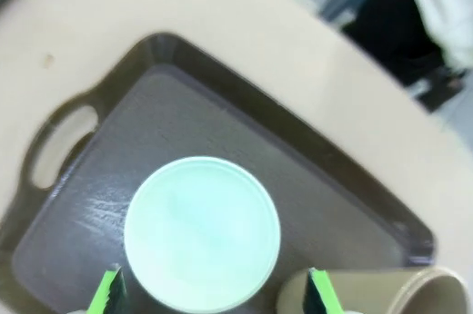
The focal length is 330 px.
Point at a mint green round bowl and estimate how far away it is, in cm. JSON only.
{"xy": [203, 231], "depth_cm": 25.8}
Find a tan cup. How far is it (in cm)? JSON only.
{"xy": [426, 300], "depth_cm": 18.1}
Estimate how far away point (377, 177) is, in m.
0.331
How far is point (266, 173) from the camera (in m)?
0.304
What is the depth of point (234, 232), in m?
0.258
